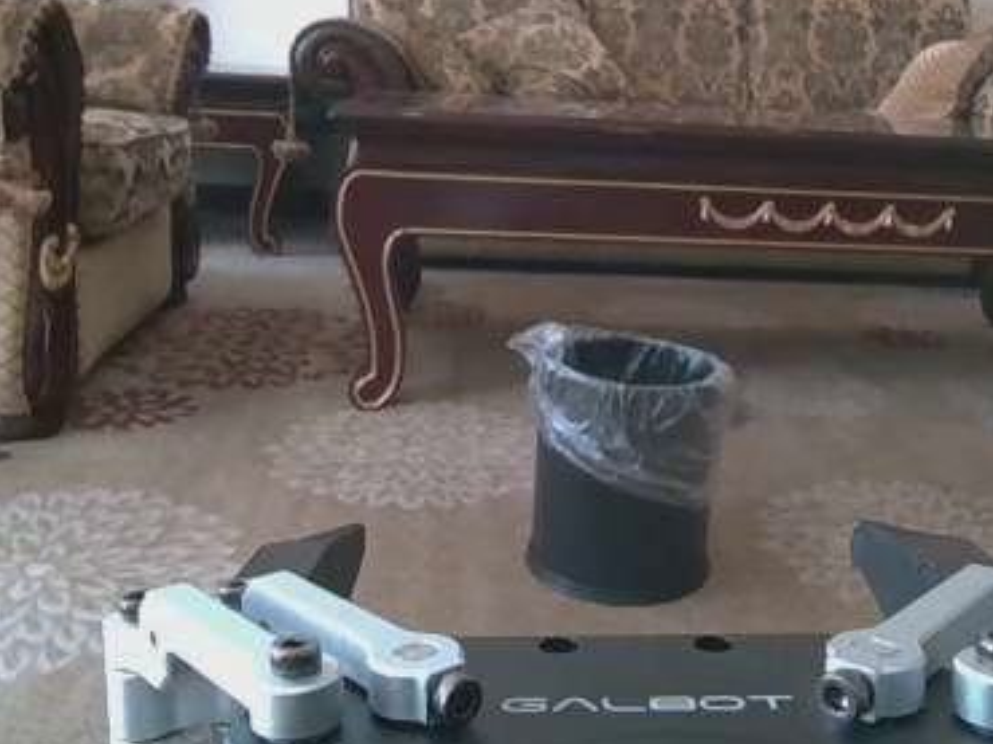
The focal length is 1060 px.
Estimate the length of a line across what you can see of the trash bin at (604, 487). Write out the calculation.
Actual size ≈ 33.1 cm
Edge pixels: (589, 601), (626, 338)
Size in pixels = √((626 − 589)² + (601 − 338)²) = 266 px
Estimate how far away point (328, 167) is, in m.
3.120
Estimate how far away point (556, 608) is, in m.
1.205
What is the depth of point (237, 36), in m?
3.644
